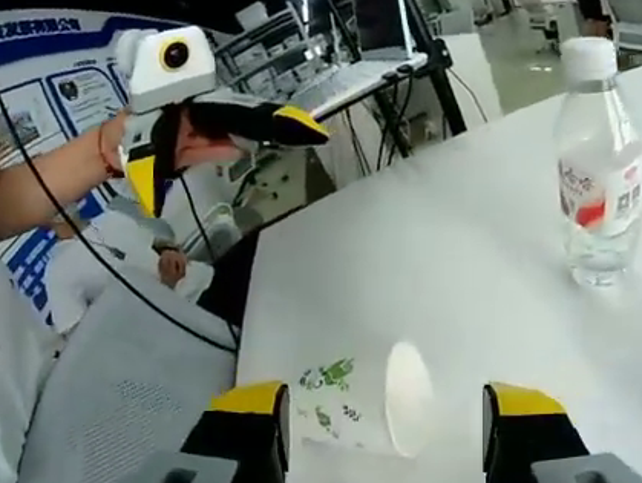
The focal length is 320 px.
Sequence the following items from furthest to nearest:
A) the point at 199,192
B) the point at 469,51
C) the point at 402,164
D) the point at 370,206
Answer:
1. the point at 199,192
2. the point at 469,51
3. the point at 402,164
4. the point at 370,206

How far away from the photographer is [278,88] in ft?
14.504

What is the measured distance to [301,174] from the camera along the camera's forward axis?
299.7cm

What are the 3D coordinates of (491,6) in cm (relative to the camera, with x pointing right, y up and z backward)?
(246.0, 374.3, -356.4)

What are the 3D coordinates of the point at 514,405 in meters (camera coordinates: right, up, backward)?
(0.058, -0.053, -0.079)

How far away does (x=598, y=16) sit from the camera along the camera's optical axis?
1.568 metres

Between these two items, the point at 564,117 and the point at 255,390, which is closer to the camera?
the point at 255,390

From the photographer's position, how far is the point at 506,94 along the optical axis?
2.372 meters

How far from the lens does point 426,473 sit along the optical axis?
0.154 m

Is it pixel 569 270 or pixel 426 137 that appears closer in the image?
pixel 569 270

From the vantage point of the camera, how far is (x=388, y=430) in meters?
0.147

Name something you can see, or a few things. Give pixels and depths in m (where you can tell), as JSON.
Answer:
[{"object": "water bottle", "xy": [598, 183]}, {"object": "cup", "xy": [362, 400], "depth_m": 0.155}, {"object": "stand", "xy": [362, 68]}]

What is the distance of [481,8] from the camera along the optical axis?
365.1cm

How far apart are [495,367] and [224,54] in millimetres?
5236

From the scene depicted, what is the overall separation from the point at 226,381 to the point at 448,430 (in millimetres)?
234

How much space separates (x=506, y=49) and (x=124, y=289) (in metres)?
4.942

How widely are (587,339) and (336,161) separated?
185.7 centimetres

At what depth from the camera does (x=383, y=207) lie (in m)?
0.412
